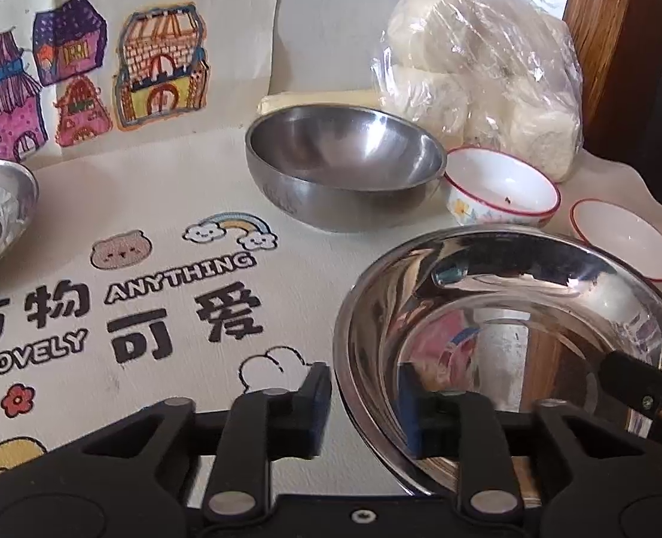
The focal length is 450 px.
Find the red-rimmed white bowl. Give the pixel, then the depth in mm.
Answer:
(624,241), 270 mm

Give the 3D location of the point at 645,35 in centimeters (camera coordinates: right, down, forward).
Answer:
(39.8, -30.3, 40.9)

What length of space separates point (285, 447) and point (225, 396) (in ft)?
0.326

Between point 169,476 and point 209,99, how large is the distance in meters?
0.350

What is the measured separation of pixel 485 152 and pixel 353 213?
141 millimetres

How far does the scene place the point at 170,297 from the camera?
22.5cm

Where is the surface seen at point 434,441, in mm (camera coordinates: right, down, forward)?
(23, 39, 93)

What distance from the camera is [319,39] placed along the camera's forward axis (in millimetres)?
381

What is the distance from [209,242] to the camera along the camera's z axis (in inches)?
10.29

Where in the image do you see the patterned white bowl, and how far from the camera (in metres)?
(502, 190), 0.306 metres

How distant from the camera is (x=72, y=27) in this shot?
0.260m

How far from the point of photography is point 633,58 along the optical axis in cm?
42.4

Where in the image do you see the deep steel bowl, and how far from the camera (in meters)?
(344,166), 0.297 meters

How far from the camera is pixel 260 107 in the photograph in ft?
1.244

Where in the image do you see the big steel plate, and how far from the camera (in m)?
(513,333), 0.194 m

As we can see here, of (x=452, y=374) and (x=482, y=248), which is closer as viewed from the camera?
(x=452, y=374)

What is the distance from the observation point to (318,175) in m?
0.290

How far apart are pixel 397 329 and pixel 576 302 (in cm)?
9.2

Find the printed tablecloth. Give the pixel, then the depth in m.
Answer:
(60, 333), 0.196 m

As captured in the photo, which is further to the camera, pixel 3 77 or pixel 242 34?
pixel 242 34

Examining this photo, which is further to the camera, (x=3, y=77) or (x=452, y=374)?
(x=3, y=77)

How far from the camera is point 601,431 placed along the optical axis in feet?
0.248
